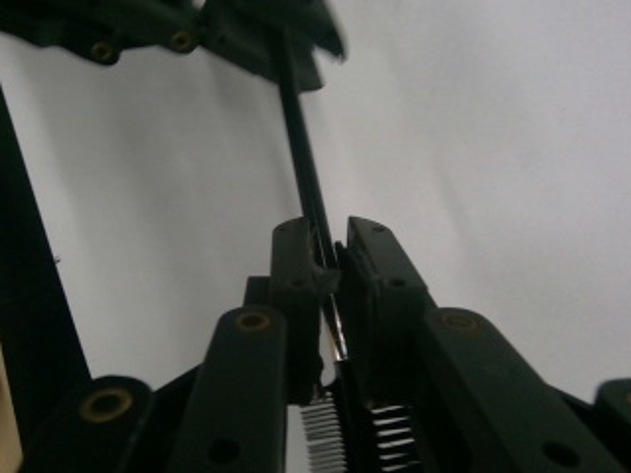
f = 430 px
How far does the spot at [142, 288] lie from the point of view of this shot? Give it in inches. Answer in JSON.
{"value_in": 7.9}
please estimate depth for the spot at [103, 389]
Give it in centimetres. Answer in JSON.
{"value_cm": 5.7}
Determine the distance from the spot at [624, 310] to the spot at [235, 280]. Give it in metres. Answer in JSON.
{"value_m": 0.161}
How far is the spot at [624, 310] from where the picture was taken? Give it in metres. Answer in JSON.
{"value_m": 0.178}
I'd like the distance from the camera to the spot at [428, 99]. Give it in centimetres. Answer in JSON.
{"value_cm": 18.2}
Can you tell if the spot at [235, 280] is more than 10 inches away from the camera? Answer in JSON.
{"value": false}
